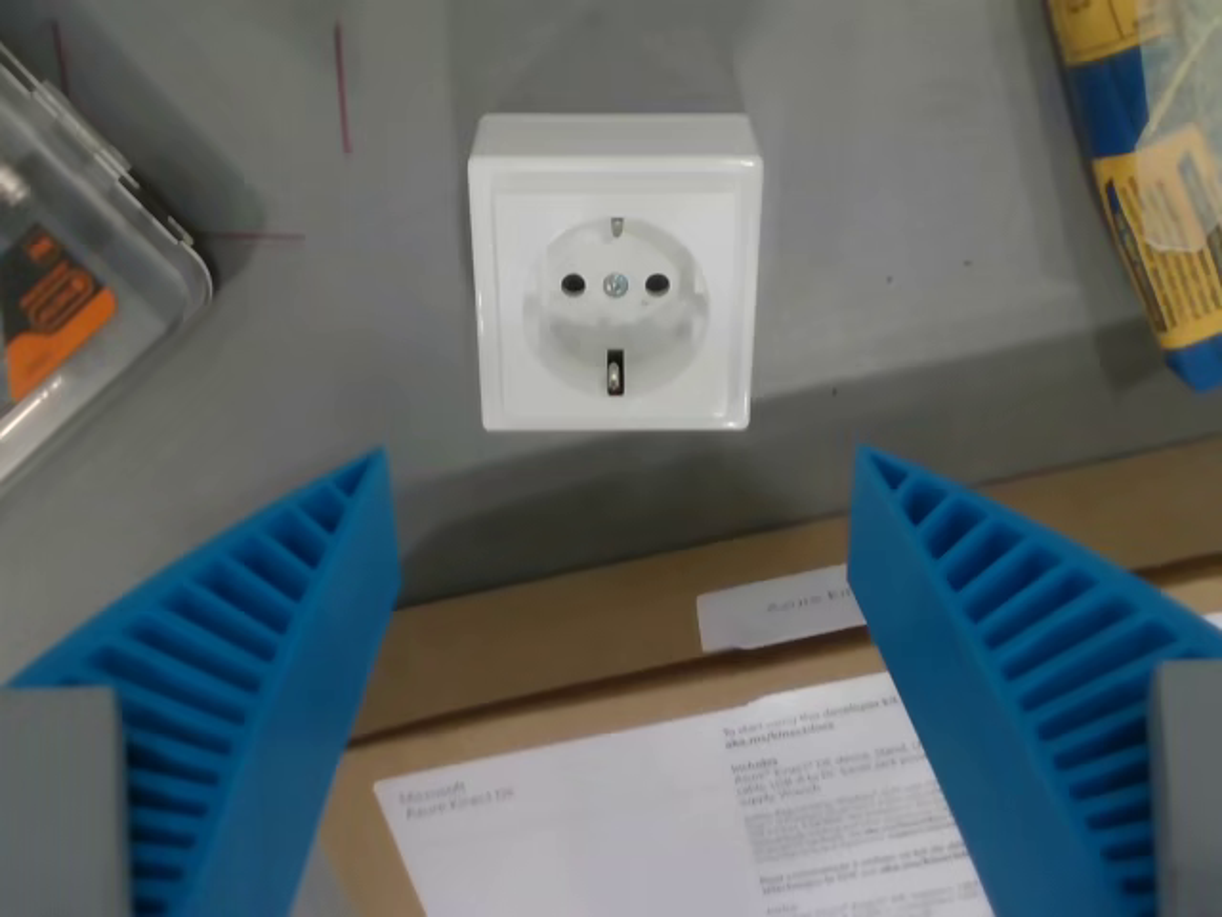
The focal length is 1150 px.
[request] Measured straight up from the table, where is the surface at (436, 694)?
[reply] 0.051 m
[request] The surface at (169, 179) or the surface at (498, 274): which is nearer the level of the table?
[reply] the surface at (169, 179)
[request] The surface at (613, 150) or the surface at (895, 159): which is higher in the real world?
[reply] the surface at (613, 150)
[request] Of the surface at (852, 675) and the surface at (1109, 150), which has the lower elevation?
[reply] the surface at (1109, 150)
